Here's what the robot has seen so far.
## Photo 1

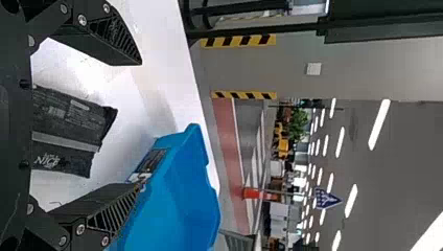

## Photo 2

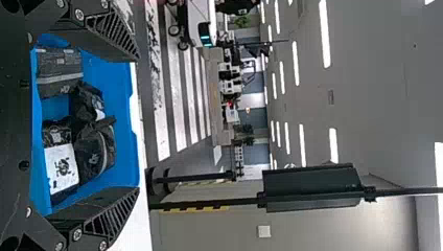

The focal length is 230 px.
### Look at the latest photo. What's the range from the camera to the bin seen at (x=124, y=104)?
0.48m.

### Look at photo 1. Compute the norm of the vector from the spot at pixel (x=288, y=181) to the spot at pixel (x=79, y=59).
9.58m.

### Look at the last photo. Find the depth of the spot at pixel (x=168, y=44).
3.41m.

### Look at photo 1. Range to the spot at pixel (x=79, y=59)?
0.27m.

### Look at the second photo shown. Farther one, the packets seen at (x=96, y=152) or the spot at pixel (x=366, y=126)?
The spot at pixel (x=366, y=126).

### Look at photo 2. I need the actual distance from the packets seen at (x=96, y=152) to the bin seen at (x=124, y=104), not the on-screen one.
0.13m.

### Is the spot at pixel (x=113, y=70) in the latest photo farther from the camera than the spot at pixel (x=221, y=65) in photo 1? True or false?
False.

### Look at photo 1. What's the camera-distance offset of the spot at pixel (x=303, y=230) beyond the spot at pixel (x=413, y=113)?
4.81m.

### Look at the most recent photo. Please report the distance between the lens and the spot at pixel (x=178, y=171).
3.38m.

